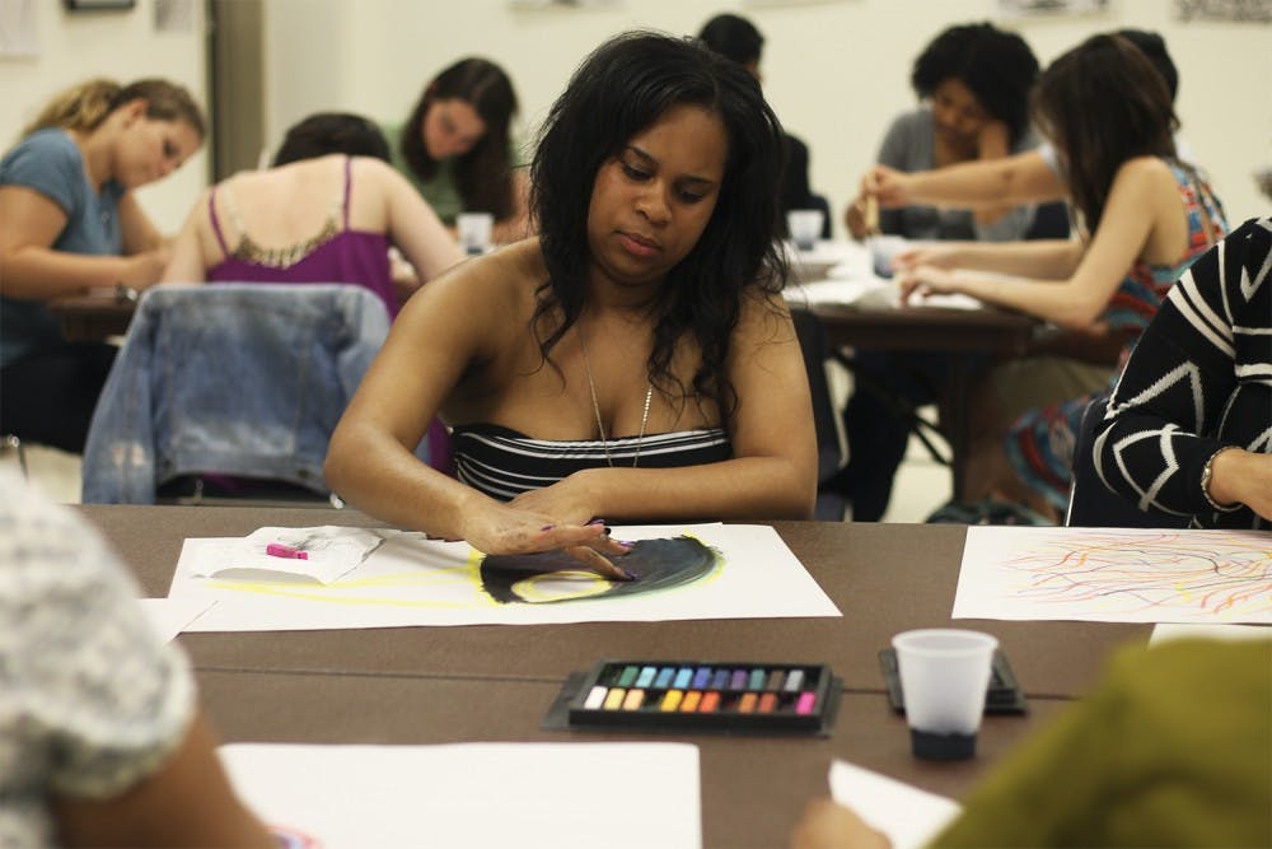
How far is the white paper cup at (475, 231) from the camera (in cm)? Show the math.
Edge pixels: (475, 213), (475, 254)
Real size: about 11.4 cm
Apparent size = 254 - 213 = 41 px
Focal length: about 1560 px
Distance = focal length * real size / apparent size = 1560 * 11.4 / 41 = 433.8 cm
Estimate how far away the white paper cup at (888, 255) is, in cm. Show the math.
Edge pixels: (889, 235), (889, 278)
Real size: about 11.1 cm
Apparent size = 278 - 235 = 43 px
Distance = focal length * real size / apparent size = 1560 * 11.1 / 43 = 402.7 cm
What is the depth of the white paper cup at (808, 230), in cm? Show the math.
Edge pixels: (805, 209), (805, 251)
Real size: about 12.7 cm
Apparent size = 251 - 209 = 42 px
Distance = focal length * real size / apparent size = 1560 * 12.7 / 42 = 471.7 cm
